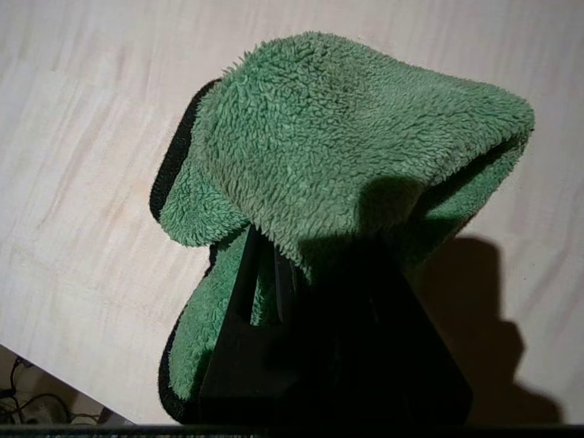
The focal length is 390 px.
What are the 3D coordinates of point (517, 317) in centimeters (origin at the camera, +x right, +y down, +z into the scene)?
(12.1, 5.3, 21.1)

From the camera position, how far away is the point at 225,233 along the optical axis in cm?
12.3

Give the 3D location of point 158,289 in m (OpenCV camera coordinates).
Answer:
(-0.087, 0.046, 0.252)

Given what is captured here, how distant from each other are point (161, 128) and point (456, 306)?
0.213 m

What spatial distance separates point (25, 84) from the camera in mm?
283

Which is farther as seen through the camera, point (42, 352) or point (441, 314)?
point (42, 352)

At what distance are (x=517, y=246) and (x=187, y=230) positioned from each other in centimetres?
18.0

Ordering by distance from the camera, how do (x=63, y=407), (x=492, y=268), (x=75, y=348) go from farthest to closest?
(x=63, y=407) → (x=75, y=348) → (x=492, y=268)

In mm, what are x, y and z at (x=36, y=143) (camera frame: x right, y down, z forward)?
(-187, -55, 279)

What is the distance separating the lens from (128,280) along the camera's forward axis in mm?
257

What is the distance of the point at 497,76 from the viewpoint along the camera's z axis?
220 mm

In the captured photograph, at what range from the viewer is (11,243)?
10.97 inches

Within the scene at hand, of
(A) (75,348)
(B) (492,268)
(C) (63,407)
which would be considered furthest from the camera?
(C) (63,407)

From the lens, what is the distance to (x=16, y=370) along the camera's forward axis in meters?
1.270

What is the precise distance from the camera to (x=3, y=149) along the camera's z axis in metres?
0.285

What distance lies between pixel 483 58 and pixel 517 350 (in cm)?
16.2

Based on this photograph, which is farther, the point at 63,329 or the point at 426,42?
the point at 63,329

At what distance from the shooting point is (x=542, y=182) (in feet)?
0.699

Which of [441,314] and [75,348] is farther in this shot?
[75,348]

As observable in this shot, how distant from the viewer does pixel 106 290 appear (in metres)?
0.260

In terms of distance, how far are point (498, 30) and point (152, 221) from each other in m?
0.237

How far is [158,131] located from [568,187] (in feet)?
0.804

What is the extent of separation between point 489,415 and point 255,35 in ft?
0.855
